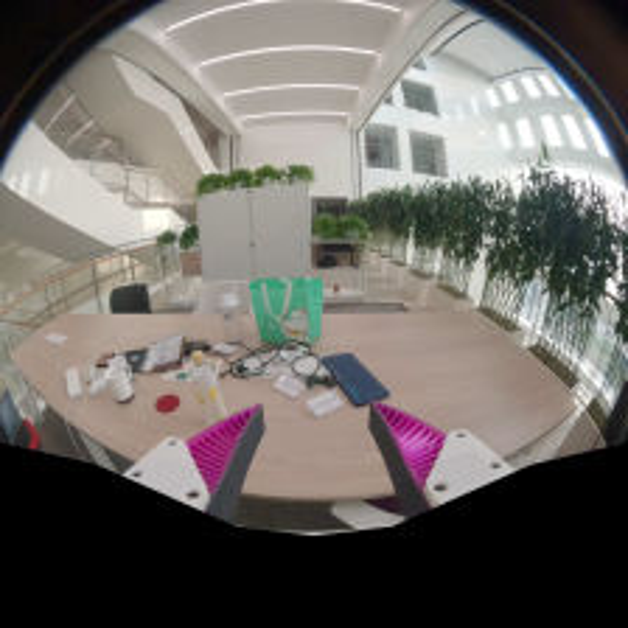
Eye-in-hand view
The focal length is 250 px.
Query: From the camera, how far is point <337, 135> (feet)? Digits only.
Result: 22.2
Query: checking depth order, point <329, 500> or the desk at <421, 360> nearer the camera?
Result: point <329, 500>
Query: For this image, determine the depth of point <365, 424>. Measure in feet. Digits only.
Result: 1.9
Query: how far is the desk at <421, 360> from point <337, 135> in real life
Measure in feet. Digits only.
Result: 28.3
Query: Let me know the depth of point <169, 175>. Measure in feet. Digits only.
Result: 15.9
Query: Who's farther from the camera here, point <262, 130> or point <458, 371>?
Result: point <262, 130>
